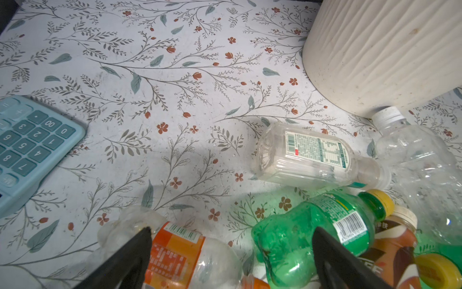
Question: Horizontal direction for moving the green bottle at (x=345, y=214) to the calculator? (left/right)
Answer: Left

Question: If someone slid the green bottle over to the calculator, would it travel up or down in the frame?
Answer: Up

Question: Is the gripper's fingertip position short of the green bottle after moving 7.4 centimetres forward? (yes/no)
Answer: No

